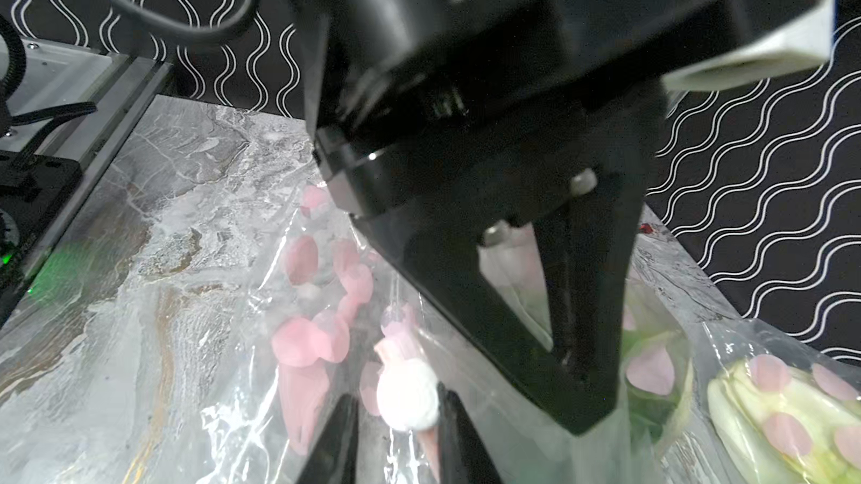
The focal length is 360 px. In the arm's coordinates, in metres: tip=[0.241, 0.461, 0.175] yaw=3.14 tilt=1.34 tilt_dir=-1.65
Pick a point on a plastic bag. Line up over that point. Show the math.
Plastic bag: at (824, 428)
Spot straight below the gripper: (404, 414)
Offset right in the image ≈ 0.338 m
Offset up in the image ≈ 0.064 m (as if seen from straight overhead; perspective puts the point's pixel below the landing spot)
Image right, in the arm's axes = (cos(yaw), sin(yaw)) = (cos(3.14), sin(3.14)) = (-1.000, 0.002)
Image up, in the arm's axes = (-sin(yaw), cos(yaw)) = (-0.002, -1.000)
Move = offset right × image right + offset up × image up = 0.338 × (-1.000, 0.002) + 0.064 × (-0.002, -1.000) = (-0.338, -0.063) m
New position = tip + move = (0.241, 0.461) + (-0.338, -0.063) = (-0.097, 0.398) m
Length of the move = √((-0.338)² + (-0.063)²) = 0.344 m
Lined up before moving (within 0.02 m)? 0.344 ≥ 0.02, so no
